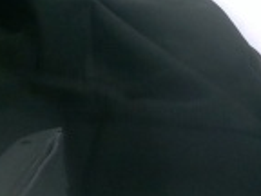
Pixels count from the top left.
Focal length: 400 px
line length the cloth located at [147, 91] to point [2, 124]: 6.3 cm
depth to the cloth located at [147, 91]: 15.9 cm
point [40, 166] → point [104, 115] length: 7.8 cm
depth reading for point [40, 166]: 8.0 cm
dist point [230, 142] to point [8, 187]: 9.1 cm
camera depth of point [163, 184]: 14.4 cm
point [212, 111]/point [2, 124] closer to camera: point [212, 111]
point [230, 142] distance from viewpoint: 14.1 cm
